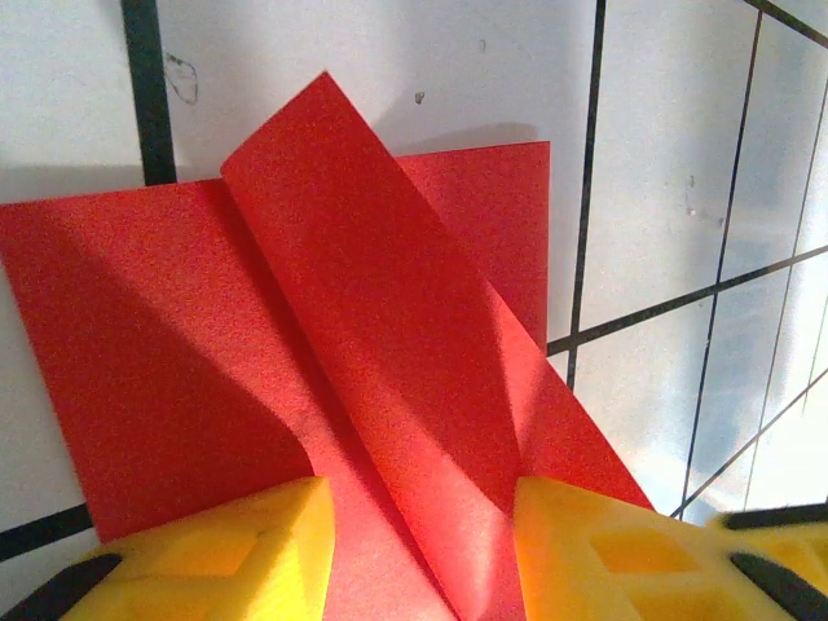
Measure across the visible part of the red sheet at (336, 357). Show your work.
Actual span ≈ 6.6 cm
Endpoints: (98, 530), (469, 261)
Apparent span = √((469 - 98)² + (530 - 261)²) = 458 px
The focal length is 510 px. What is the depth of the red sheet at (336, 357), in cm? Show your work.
Depth = focal length × actual span / apparent span = 510 × 6.6 / 458 = 7.3 cm
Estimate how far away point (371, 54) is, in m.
0.08
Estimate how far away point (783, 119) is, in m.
0.21
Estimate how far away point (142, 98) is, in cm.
6.3
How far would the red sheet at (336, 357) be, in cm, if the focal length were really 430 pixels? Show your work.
Depth = focal length × actual span / apparent span = 430 × 6.6 / 458 = 6.2 cm
